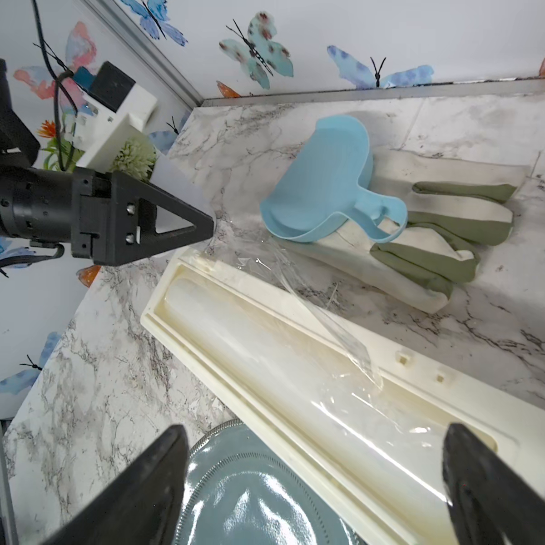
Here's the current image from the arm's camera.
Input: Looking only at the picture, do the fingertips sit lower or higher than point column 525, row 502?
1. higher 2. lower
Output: 1. higher
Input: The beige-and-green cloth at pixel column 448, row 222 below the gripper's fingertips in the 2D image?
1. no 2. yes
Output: 1. no
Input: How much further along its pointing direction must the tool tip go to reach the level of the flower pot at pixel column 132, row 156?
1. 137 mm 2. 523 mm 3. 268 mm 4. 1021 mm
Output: 3. 268 mm
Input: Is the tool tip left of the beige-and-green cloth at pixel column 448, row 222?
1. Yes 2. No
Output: 1. Yes
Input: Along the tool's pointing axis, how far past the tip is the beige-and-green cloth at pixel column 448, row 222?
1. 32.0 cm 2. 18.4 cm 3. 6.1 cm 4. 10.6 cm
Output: 2. 18.4 cm
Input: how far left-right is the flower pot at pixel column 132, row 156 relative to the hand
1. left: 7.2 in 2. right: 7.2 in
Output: 1. left: 7.2 in
